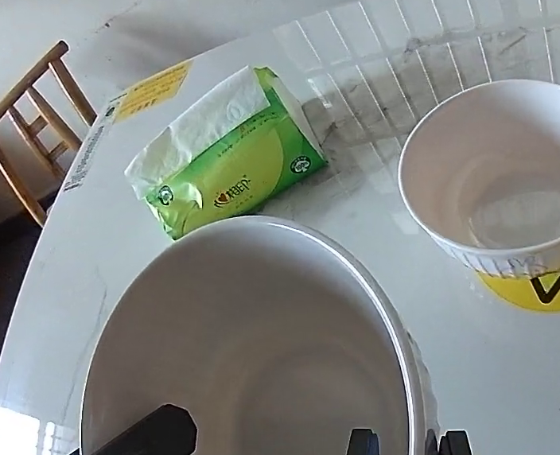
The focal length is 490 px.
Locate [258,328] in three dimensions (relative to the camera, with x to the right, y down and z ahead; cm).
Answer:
(-0.8, 3.4, 16.5)

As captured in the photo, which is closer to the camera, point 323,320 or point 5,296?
point 323,320

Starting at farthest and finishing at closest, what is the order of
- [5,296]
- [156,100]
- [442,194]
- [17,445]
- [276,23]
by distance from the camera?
[5,296] → [276,23] → [156,100] → [17,445] → [442,194]

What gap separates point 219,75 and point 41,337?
351 mm

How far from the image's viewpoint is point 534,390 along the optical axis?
8.26 inches

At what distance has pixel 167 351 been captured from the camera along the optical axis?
167 mm

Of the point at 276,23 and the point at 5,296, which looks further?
the point at 5,296

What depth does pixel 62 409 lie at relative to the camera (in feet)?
1.358

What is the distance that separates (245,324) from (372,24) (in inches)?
15.41

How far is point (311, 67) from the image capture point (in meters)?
0.466

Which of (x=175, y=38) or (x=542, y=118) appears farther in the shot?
(x=175, y=38)

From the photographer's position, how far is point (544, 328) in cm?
22.3

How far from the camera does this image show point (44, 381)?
1.483ft

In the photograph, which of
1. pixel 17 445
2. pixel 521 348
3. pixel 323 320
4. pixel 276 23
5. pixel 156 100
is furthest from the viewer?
pixel 276 23

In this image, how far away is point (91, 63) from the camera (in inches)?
52.53

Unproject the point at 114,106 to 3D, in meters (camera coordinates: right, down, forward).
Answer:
(-0.254, -0.186, 0.700)

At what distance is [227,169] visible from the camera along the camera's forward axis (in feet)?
1.179

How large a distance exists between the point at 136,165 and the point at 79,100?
39.13 inches

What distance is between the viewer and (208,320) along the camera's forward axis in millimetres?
166

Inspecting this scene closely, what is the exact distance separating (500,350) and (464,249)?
6.8 cm

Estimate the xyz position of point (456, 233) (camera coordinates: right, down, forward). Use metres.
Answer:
(0.095, 0.002, 0.255)

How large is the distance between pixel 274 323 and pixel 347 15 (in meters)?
0.427
